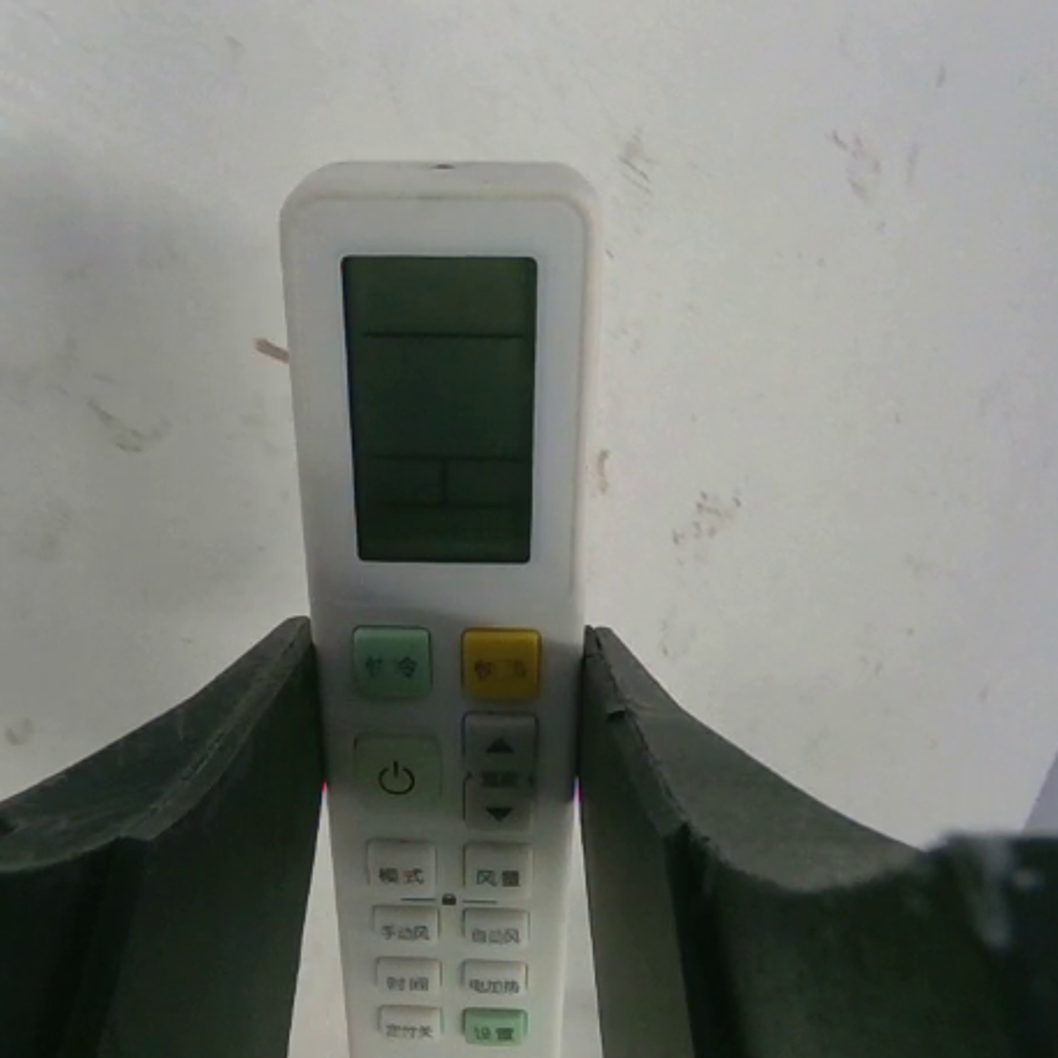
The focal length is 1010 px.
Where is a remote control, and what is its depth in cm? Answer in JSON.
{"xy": [438, 424], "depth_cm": 11.3}
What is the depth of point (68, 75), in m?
0.201
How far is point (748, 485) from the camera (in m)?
0.390
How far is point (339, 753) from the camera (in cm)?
13.5
